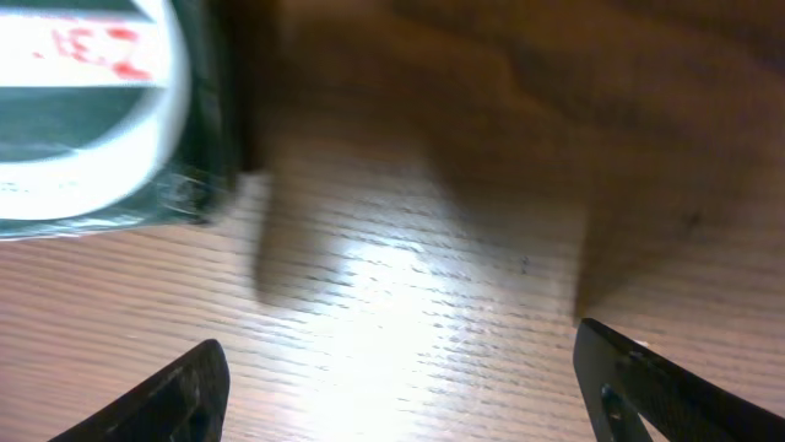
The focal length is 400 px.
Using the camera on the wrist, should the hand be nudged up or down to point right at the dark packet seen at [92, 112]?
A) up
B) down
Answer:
A) up
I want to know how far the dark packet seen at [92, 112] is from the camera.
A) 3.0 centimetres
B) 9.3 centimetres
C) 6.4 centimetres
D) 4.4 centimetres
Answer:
C) 6.4 centimetres
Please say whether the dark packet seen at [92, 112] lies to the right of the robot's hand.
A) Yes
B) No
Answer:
B) No
